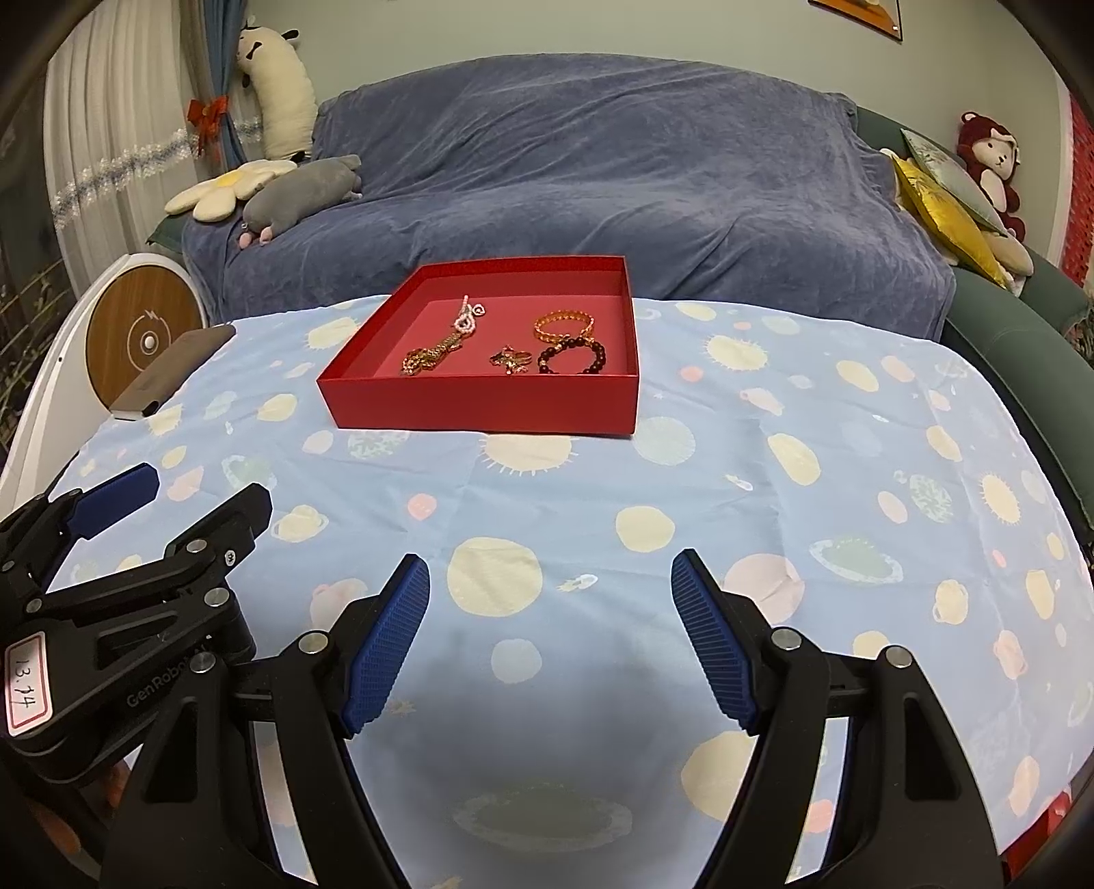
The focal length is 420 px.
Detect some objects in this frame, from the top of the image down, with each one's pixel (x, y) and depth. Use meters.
1. gray plush toy: [314, 187]; 0.975 m
2. gold brooch: [416, 360]; 0.380 m
3. gold brooch: [513, 361]; 0.367 m
4. red box: [493, 383]; 0.271 m

